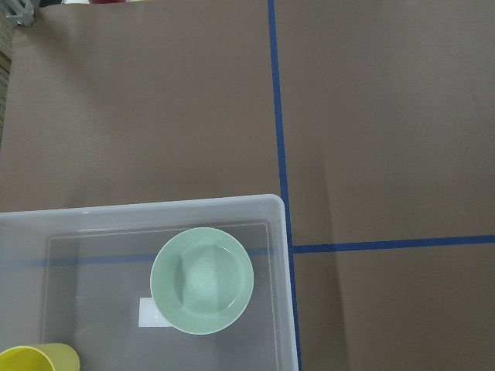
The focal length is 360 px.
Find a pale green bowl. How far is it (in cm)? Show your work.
Pixel: (202, 280)
Endpoints: (202, 227), (202, 334)
Span in the image = 334 - 227 = 107 px
Actual span ≈ 12.7 cm
Distance from the camera = focal length * actual span / span in the image = 360 * 12.7 / 107 = 42.7 cm
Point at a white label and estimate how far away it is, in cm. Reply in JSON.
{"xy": [155, 312], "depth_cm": 44.8}
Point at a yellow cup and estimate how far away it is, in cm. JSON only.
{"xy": [35, 360], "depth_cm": 40.8}
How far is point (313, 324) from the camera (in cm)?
43.9
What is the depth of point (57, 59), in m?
0.536
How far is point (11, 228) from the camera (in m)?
0.409
